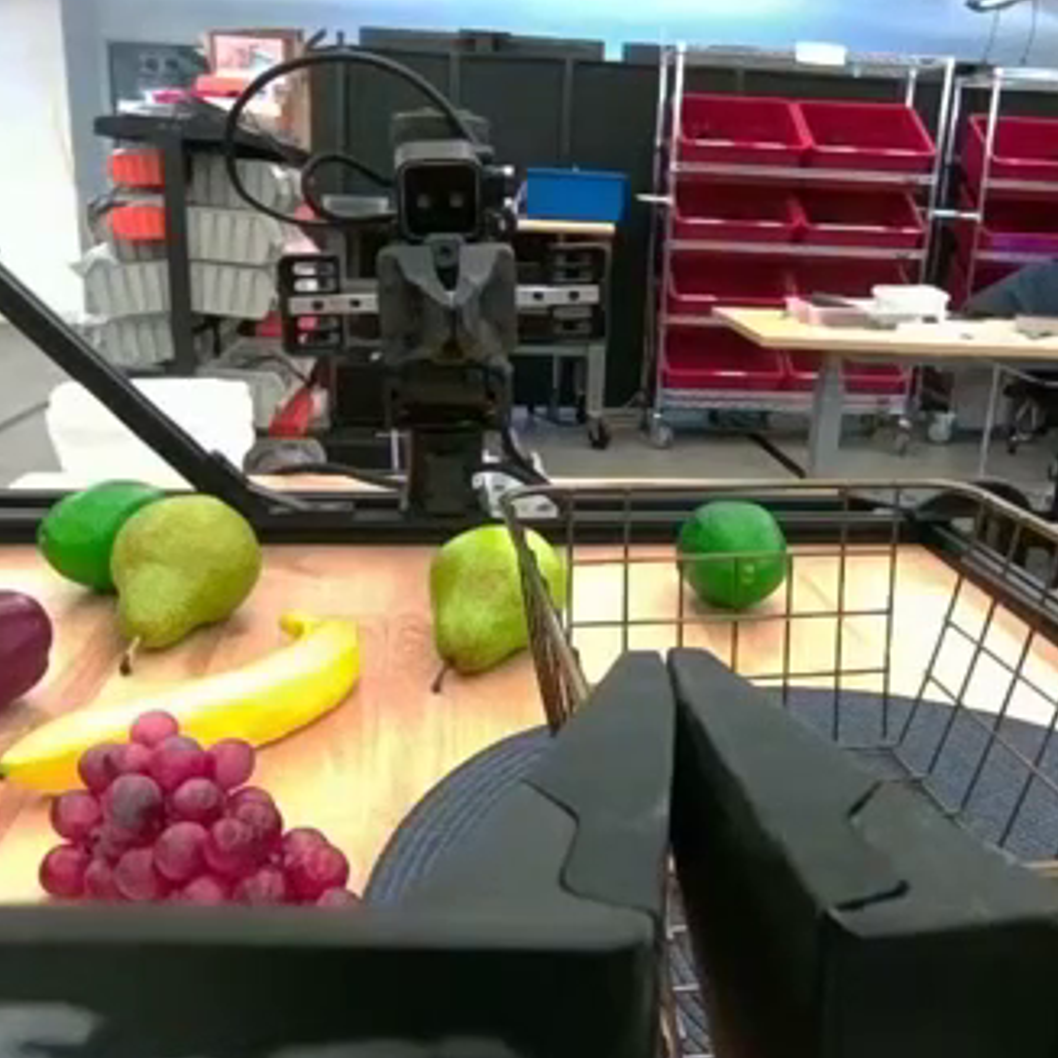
- Report the vector from the camera to the green pear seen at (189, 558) as three numbers in inches, with axes x right, y forward, z up.
= (-7.9, 22.5, -1.0)
- What translation vector, in inches, points from the camera to the lime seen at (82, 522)? Axes: x right, y forward, z up.
= (-11.1, 24.3, -0.3)
